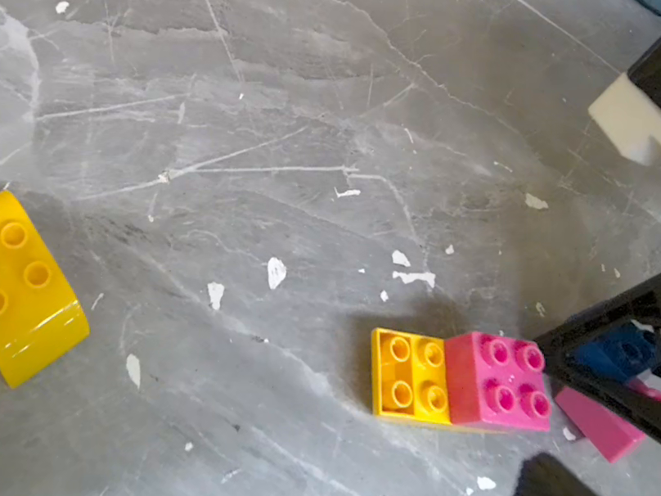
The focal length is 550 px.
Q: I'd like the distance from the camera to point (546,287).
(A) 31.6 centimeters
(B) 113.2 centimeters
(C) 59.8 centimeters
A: A
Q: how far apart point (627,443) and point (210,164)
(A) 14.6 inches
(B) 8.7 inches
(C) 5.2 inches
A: B
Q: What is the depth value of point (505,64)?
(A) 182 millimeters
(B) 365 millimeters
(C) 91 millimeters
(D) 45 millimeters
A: B
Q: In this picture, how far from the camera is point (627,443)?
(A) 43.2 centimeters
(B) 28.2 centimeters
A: B
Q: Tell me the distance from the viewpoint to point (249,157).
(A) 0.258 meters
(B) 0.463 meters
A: A
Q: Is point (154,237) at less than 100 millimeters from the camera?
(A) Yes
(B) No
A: B
